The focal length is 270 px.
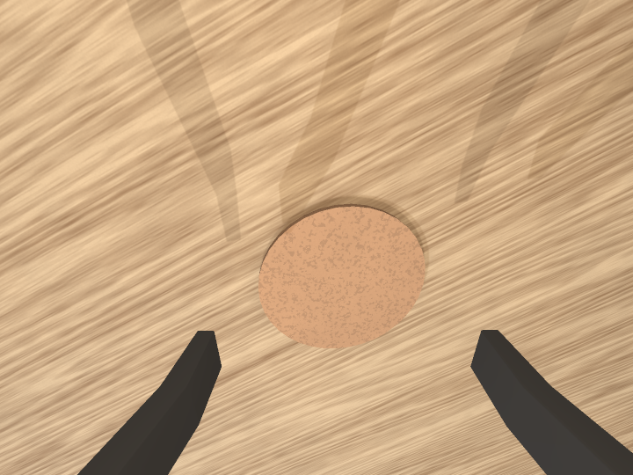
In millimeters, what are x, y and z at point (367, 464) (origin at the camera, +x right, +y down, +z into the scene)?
(45, 204, 246)

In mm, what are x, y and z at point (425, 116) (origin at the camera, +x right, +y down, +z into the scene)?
(49, -55, 124)

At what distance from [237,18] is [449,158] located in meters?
0.11

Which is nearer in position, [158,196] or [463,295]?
[158,196]

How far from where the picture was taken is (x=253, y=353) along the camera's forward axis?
0.17 metres

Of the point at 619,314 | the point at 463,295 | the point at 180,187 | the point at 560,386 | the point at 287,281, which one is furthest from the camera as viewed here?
the point at 560,386

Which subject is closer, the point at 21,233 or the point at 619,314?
the point at 21,233

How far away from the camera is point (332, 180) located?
0.431 feet

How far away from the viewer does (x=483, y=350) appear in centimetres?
10.5

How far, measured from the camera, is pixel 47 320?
0.476ft

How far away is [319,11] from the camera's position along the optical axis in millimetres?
103

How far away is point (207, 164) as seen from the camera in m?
0.12

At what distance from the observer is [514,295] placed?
178mm

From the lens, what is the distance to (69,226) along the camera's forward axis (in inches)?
4.95

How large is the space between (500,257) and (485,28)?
118mm

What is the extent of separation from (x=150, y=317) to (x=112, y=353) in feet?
0.12

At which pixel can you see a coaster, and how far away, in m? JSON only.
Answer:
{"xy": [341, 276], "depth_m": 0.151}

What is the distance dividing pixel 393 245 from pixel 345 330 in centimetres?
6.2
